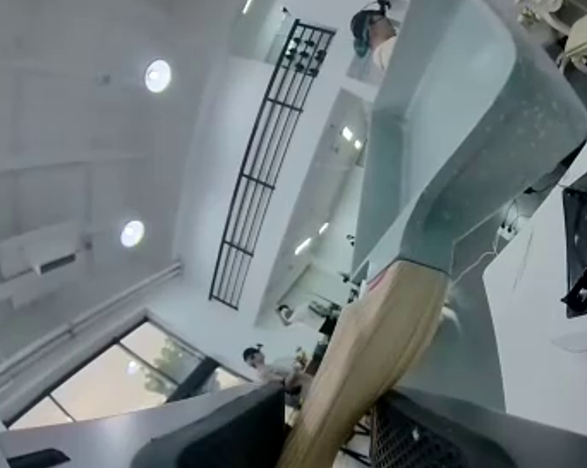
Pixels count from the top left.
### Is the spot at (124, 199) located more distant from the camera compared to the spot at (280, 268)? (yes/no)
no

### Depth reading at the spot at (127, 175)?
4.32m from the camera.

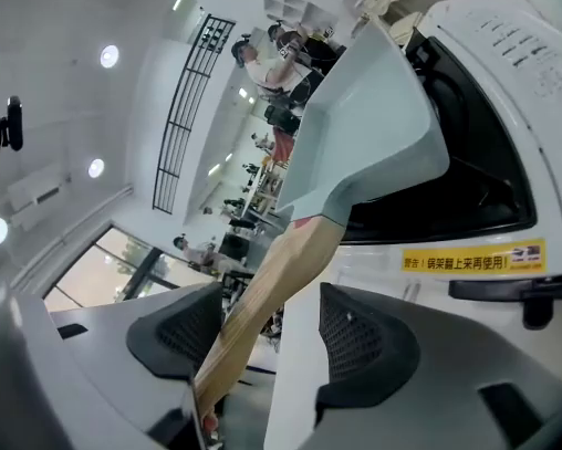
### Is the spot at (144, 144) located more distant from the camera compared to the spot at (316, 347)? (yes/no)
yes

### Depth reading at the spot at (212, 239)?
5.09m from the camera.

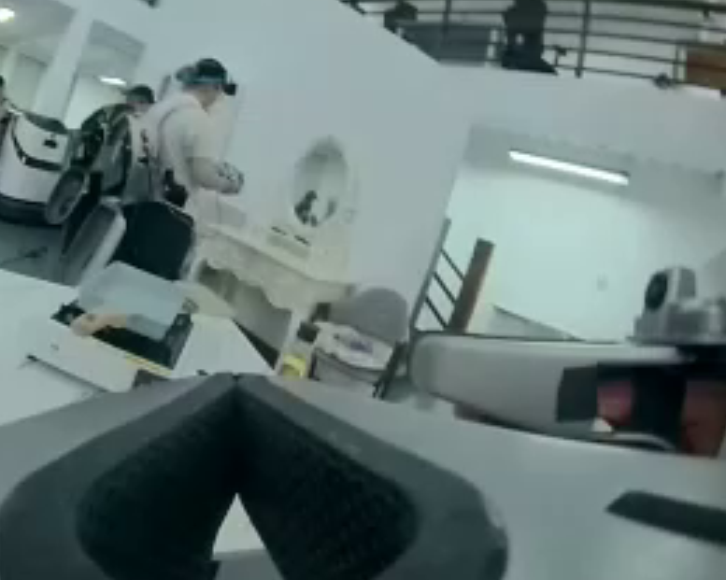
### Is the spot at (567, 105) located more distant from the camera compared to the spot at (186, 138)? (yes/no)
yes

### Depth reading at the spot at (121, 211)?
1.53m from the camera.

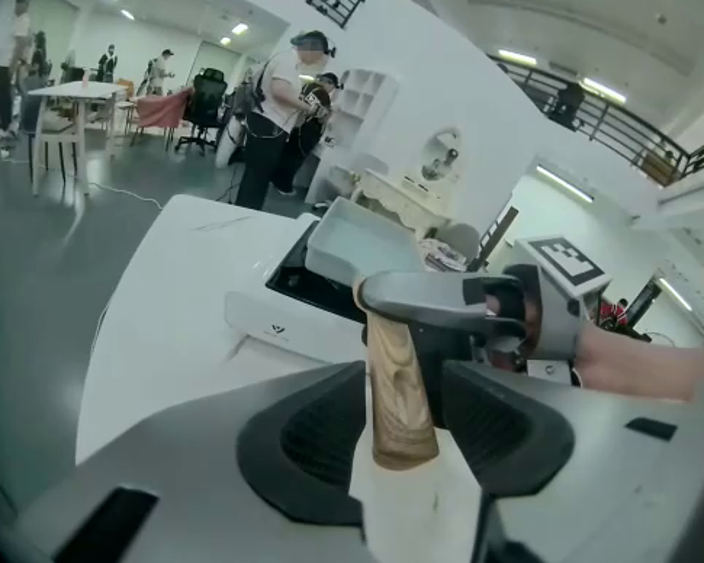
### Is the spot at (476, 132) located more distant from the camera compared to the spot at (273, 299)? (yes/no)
yes

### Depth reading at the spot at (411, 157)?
2.12m from the camera.

